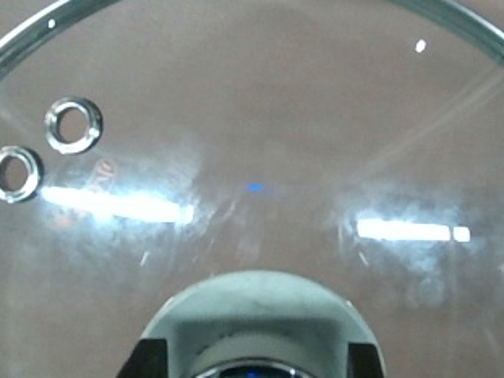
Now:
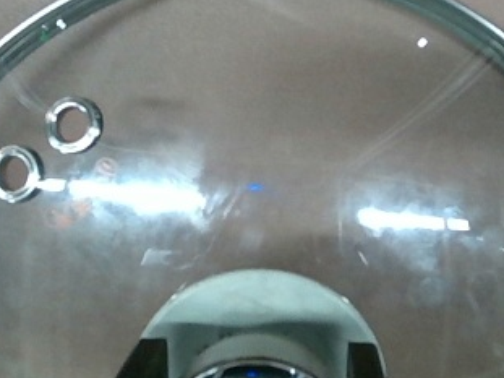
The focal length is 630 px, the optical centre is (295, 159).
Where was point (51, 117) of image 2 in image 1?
moved
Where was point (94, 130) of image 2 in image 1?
moved
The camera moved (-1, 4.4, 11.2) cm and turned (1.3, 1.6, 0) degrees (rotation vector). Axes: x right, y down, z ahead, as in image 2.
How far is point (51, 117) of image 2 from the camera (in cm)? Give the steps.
Match in image 1: it moved, so can't triangulate
Depth by eye ≈ 20.1 cm
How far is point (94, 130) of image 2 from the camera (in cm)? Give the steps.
Match in image 1: it moved, so can't triangulate
Depth by eye ≈ 20.1 cm
